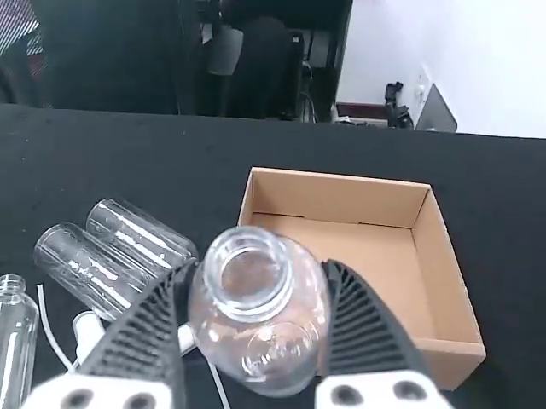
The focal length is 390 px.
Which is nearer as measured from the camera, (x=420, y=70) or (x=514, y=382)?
(x=514, y=382)

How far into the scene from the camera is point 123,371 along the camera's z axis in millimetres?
84

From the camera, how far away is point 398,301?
28.7cm

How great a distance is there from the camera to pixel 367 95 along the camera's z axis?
5.404ft

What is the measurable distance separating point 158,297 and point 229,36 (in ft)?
3.38

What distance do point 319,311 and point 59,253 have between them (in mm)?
247

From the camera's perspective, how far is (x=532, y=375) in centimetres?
25.0

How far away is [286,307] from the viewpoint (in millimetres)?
108

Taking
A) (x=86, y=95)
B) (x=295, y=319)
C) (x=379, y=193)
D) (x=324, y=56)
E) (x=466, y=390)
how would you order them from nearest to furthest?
(x=295, y=319) < (x=466, y=390) < (x=379, y=193) < (x=86, y=95) < (x=324, y=56)

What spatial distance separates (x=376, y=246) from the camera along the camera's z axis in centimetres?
32.0

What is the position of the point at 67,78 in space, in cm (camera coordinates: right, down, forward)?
(-42.3, -25.7, 82.1)

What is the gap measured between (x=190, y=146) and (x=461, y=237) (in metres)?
0.28

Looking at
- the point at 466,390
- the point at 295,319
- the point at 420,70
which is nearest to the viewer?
the point at 295,319

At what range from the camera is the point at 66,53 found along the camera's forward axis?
0.78 meters

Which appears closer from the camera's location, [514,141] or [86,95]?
[514,141]

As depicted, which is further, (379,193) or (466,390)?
(379,193)

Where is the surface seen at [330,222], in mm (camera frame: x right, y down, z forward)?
(55, 19, 340)

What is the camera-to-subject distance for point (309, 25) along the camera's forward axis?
62.60 inches

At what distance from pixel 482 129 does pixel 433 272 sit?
2.306 feet

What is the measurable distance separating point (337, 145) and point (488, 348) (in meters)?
0.23

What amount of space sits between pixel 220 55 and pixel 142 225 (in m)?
0.79

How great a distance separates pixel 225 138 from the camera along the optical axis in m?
0.42

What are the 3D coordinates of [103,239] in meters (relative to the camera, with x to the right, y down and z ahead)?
(-0.125, 0.030, 0.296)
